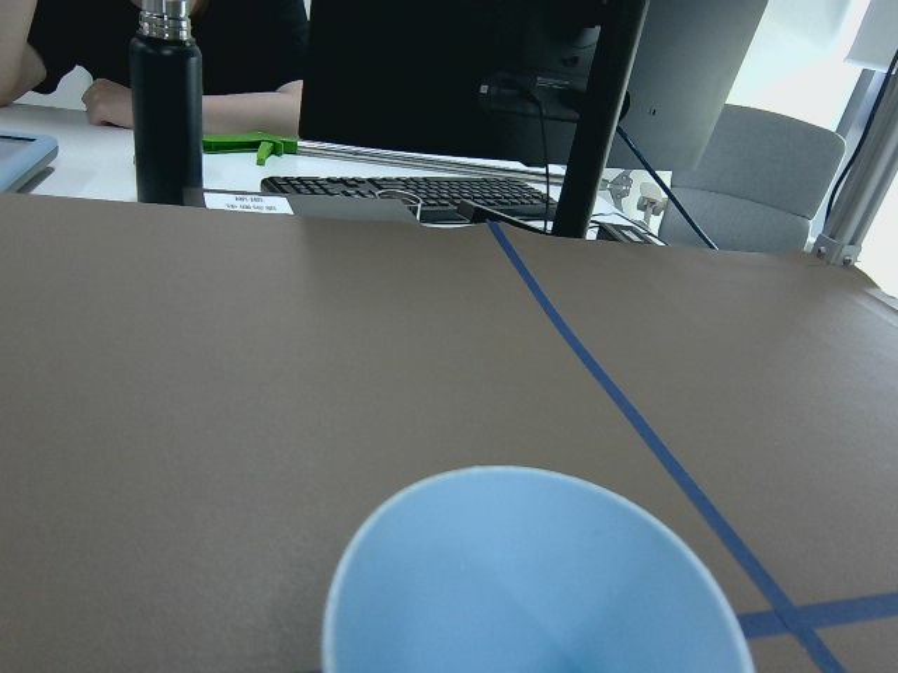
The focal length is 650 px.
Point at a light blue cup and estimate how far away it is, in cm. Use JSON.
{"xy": [472, 609], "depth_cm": 19.7}
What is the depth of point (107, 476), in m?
0.250
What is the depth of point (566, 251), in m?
0.563
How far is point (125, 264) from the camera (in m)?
0.402
